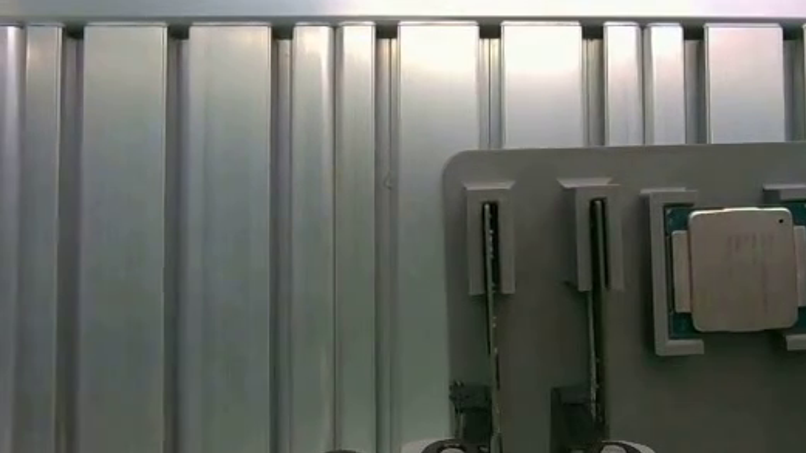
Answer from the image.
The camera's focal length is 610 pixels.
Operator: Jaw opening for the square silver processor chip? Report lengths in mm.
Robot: 38 mm
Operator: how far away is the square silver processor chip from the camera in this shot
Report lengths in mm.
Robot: 213 mm
